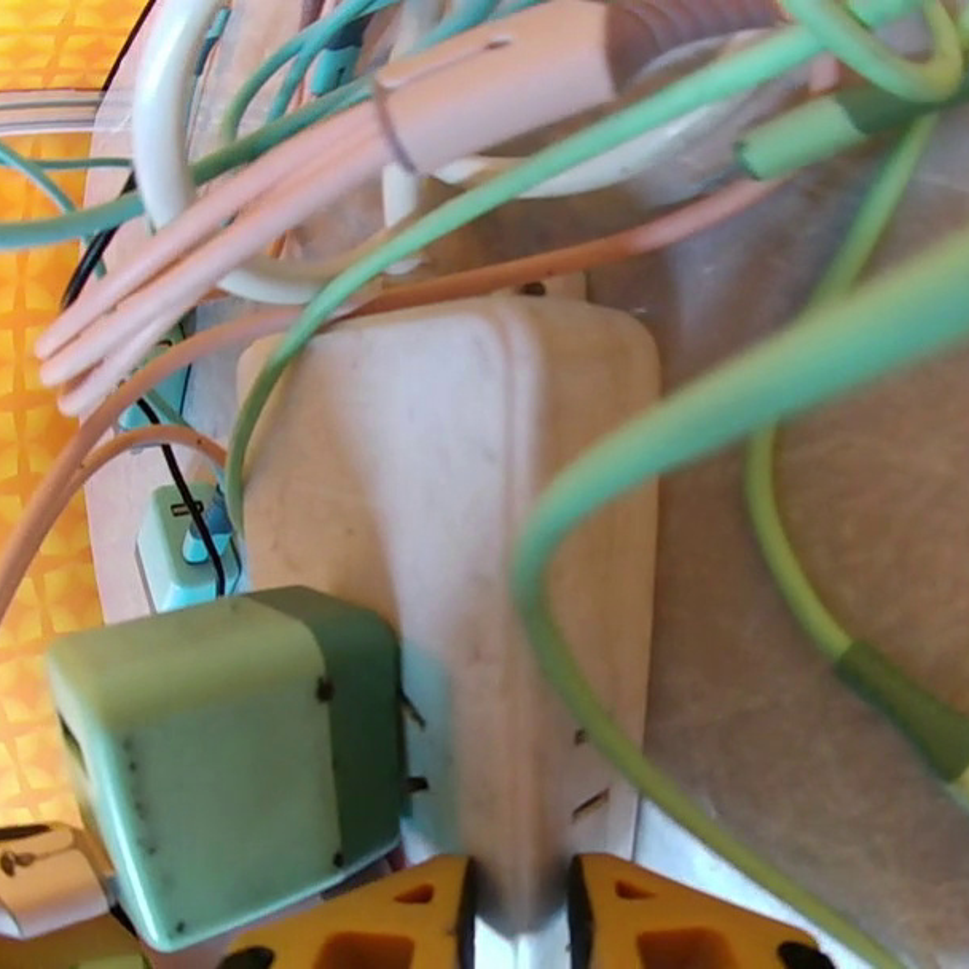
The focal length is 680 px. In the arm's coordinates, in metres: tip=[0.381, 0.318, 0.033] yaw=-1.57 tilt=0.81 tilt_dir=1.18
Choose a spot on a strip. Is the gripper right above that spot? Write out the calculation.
Strip: at (470, 478)
Going straight down, the gripper lands at: (538, 854)
Gap right in the image: about -0.004 m
Gap up in the image: about 0.056 m
Image right, in the arm's axes = (cos(yaw), sin(yaw)) = (cos(-1.57), sin(-1.57)) = (0.001, -1.000)
Image up, in the arm's axes = (-sin(yaw), cos(yaw)) = (1.000, 0.001)
Move = gap right * image right + gap up * image up = -0.004 * (0.001, -1.000) + 0.056 * (1.000, 0.001) = (0.056, 0.004) m
Target = tip + move = (0.381, 0.318) + (0.056, 0.004) = (0.437, 0.322) m
Distance to move = sqrt(0.056^2 + 0.004^2) = 0.056 m
Lined up (within 0.02 m)? 0.056 >= 0.02, so no
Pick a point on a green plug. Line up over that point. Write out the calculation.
Green plug: at (215, 765)
Going straight down, the gripper lands at: (538, 854)
Gap right in the image: about -0.015 m
Gap up in the image: about 0.025 m
Image right, in the arm's axes = (cos(yaw), sin(yaw)) = (cos(-1.57), sin(-1.57)) = (0.001, -1.000)
Image up, in the arm's axes = (-sin(yaw), cos(yaw)) = (1.000, 0.001)
Move = gap right * image right + gap up * image up = -0.015 * (0.001, -1.000) + 0.025 * (1.000, 0.001) = (0.025, 0.015) m
Target = tip + move = (0.381, 0.318) + (0.025, 0.015) = (0.406, 0.333) m
Distance to move = sqrt(0.025^2 + 0.015^2) = 0.029 m
Lined up before moving (within 0.02 m)? 0.029 >= 0.02, so no
